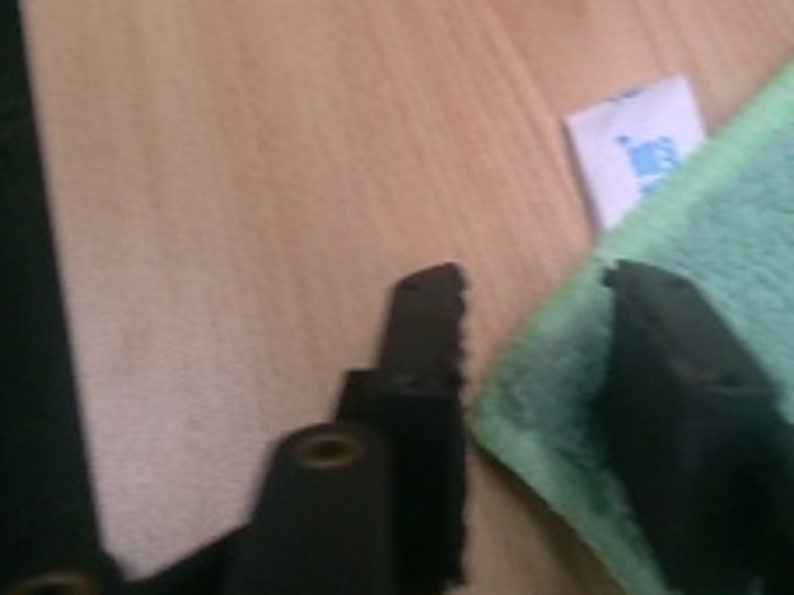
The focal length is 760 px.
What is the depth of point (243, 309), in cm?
12.4
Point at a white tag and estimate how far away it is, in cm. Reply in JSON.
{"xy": [634, 134], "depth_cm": 13.0}
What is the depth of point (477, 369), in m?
0.102
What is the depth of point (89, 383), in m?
0.122
